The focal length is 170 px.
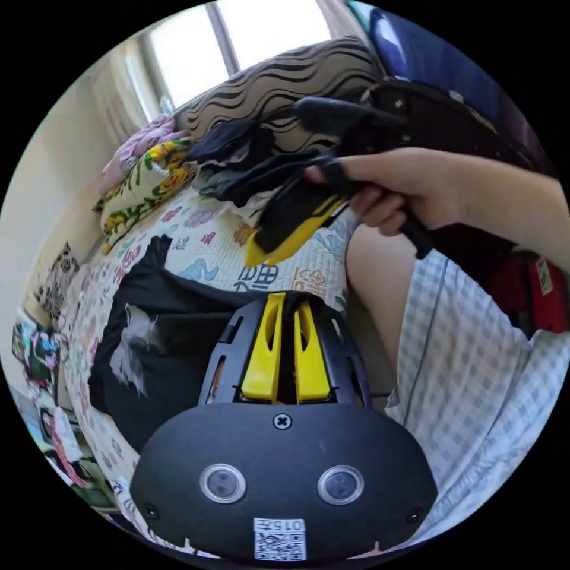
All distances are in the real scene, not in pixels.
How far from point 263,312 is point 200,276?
1.087ft

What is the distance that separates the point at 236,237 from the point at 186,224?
0.298m

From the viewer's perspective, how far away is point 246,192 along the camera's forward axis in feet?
1.258

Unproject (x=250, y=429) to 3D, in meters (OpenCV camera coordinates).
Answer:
(-0.013, 0.045, 0.042)

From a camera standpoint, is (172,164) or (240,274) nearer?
(240,274)

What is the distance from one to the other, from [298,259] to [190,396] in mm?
337

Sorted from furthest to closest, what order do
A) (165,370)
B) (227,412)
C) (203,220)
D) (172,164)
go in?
(172,164)
(203,220)
(165,370)
(227,412)

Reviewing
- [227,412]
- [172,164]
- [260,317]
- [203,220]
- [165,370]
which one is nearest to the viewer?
[227,412]

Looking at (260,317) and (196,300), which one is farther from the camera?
(196,300)

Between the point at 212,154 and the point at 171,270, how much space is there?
1.479ft

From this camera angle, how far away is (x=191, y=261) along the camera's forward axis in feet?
1.325

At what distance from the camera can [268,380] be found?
0.209 ft

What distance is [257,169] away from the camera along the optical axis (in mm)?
362

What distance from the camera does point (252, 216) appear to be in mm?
404

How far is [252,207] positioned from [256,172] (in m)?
0.097

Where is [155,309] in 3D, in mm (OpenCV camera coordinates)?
(-330, 45, 333)

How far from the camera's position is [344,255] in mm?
358

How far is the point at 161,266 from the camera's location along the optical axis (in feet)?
1.355

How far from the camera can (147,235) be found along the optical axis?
60.9 cm

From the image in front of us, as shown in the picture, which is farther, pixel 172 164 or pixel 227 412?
pixel 172 164

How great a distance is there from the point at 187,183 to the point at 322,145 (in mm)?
899

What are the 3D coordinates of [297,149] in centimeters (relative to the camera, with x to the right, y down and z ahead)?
(4.1, -64.5, 60.3)

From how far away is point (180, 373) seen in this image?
0.833ft
